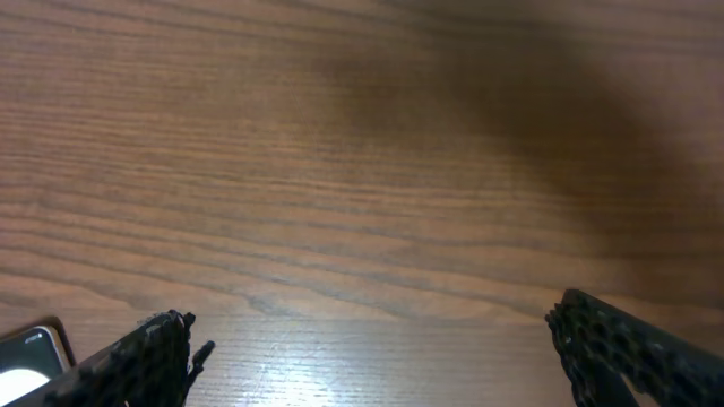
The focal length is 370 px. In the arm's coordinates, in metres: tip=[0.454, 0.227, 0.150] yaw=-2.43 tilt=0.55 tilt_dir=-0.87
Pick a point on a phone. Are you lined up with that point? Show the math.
Phone: at (36, 356)
Spot straight below the gripper: (358, 280)
Error right in the image: about -0.208 m
Error up in the image: about -0.049 m
Image right, in the arm's axes = (cos(yaw), sin(yaw)) = (cos(-2.43), sin(-2.43)) = (-0.757, -0.653)
Image up, in the arm's axes = (-sin(yaw), cos(yaw)) = (0.653, -0.757)
Move = error right * image right + error up * image up = -0.208 * (-0.757, -0.653) + (-0.049) * (0.653, -0.757) = (0.125, 0.173) m
Target = tip + move = (0.454, 0.227) + (0.125, 0.173) = (0.579, 0.400) m
Distance to move = sqrt(0.125^2 + 0.173^2) = 0.213 m
Lined up (within 0.02 m)? 0.213 >= 0.02, so no
